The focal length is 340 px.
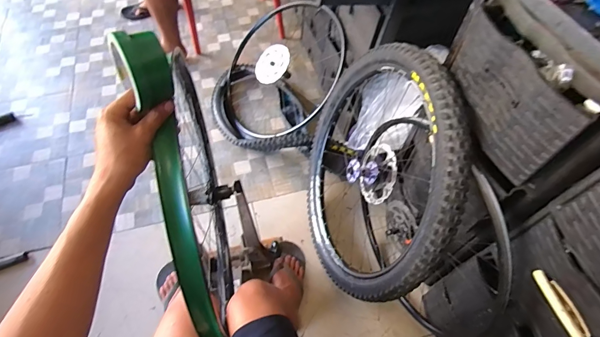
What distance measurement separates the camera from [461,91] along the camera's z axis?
0.743 metres

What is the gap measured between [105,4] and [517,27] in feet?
7.123

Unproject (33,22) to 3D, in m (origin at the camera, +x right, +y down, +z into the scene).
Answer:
(-1.487, -0.814, 1.864)

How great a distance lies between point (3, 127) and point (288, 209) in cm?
126.9

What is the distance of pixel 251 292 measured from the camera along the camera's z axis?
63.6 centimetres

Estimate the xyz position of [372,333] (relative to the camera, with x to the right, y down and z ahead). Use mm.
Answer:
(222, 511, 1057)

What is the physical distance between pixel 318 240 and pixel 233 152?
0.528 m

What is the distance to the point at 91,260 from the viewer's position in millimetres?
377

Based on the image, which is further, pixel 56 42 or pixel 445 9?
pixel 56 42

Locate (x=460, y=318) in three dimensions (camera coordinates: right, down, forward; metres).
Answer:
(0.403, 0.382, 0.876)

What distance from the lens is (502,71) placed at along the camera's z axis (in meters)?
0.635

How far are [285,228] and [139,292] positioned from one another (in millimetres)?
533

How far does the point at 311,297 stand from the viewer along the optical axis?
1124 millimetres

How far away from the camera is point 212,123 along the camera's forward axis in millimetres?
1492

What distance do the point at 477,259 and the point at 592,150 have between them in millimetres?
342

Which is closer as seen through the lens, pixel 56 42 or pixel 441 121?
pixel 441 121

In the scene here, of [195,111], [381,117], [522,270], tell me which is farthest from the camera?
[381,117]

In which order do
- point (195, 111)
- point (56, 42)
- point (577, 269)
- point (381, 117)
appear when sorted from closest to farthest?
point (577, 269) → point (195, 111) → point (381, 117) → point (56, 42)

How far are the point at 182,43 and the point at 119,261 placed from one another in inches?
44.78

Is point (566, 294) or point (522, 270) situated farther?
point (522, 270)

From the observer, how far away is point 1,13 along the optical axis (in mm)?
1913

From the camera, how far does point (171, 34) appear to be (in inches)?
63.30

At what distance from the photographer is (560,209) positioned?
2.016 feet
